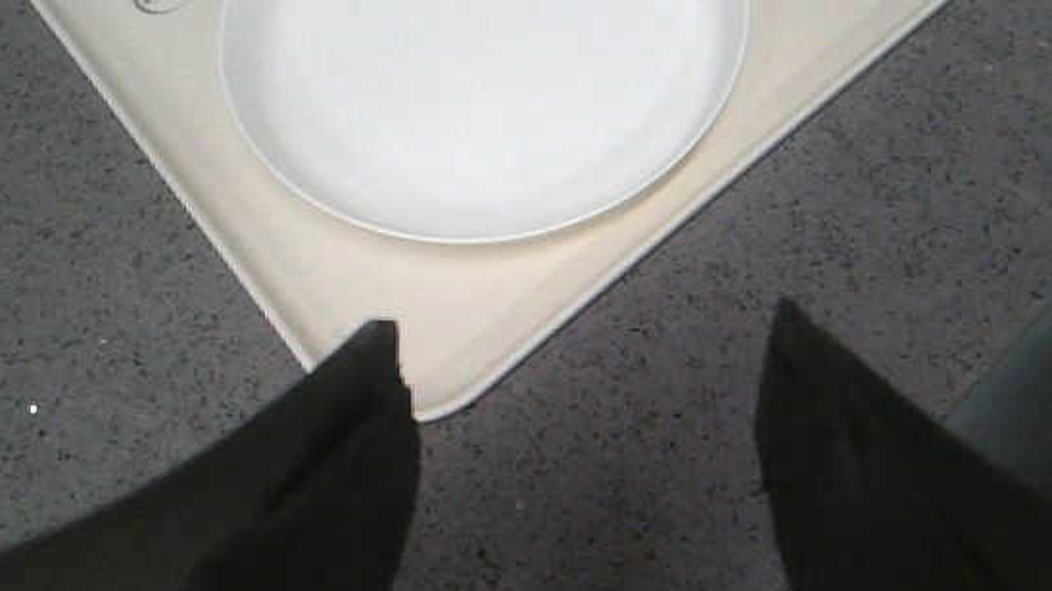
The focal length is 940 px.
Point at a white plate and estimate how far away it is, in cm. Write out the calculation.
Pixel: (484, 27)
Edges: (223, 29), (745, 29)
Size in the image = 745 − 223 = 522 px
Actual size ≈ 18.2 cm
Depth = focal length × actual size / size in the image = 940 × 18.2 / 522 = 32.8 cm
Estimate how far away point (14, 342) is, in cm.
30.0
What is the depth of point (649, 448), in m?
0.274
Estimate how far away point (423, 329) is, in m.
0.294
